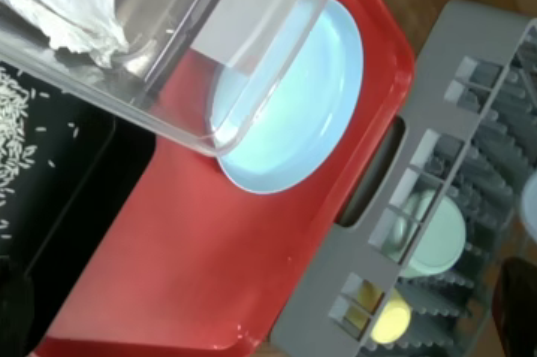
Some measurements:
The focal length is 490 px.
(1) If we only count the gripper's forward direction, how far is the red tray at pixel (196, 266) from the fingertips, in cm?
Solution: 26.8cm
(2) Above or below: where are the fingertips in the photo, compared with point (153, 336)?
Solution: Above
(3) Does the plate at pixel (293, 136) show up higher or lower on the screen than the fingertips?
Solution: Higher
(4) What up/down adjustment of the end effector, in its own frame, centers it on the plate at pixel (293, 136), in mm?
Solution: Down: 159mm
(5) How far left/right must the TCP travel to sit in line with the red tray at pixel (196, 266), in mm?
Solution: Left: 61mm
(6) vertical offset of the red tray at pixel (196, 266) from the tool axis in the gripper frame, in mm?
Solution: Down: 254mm
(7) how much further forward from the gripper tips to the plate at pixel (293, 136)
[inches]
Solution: 13.6in
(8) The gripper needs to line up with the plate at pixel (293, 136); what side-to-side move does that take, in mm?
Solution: Right: 30mm
